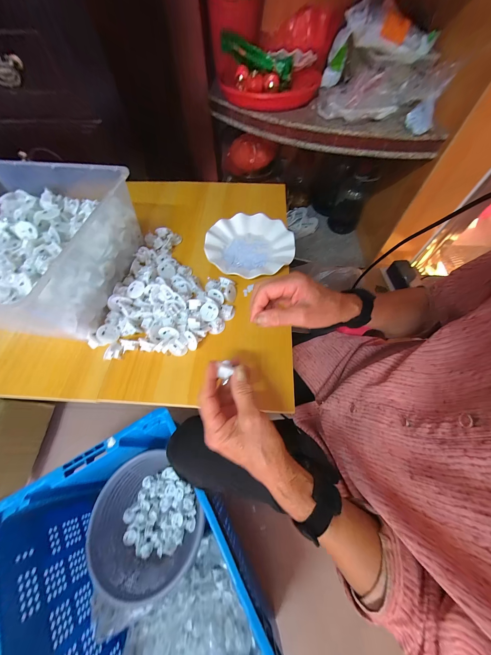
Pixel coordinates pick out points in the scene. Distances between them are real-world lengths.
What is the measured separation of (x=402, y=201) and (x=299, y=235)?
44.9 cm

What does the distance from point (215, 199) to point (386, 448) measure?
0.70 meters

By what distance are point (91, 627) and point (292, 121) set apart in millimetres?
1435

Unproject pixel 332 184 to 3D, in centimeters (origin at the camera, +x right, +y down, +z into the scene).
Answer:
(46.1, -76.0, 117.9)

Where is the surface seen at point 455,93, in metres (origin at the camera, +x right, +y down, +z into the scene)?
(0.561, -0.624, 0.593)

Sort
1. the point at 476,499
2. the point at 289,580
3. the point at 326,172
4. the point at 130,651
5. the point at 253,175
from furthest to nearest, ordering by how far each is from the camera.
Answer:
the point at 326,172
the point at 253,175
the point at 289,580
the point at 130,651
the point at 476,499

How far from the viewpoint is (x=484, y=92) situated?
557 millimetres

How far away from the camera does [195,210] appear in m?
0.66

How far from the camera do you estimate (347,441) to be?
1.093ft

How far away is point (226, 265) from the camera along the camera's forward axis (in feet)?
1.46

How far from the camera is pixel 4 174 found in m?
0.43

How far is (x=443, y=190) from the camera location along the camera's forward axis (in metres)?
0.78

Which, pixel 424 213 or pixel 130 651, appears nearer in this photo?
pixel 130 651

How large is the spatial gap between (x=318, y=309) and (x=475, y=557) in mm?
240

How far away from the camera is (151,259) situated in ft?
1.48

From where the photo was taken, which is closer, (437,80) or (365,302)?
(365,302)

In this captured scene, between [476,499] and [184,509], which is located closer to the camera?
[476,499]

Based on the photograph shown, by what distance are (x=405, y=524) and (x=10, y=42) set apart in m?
0.99

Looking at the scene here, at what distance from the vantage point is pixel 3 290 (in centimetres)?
36.9

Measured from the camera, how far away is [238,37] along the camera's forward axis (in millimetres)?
777

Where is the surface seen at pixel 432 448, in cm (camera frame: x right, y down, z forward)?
(19.8, 12.8, 23.4)

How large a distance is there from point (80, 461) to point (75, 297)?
0.40 metres

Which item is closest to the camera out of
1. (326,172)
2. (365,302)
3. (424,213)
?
(365,302)
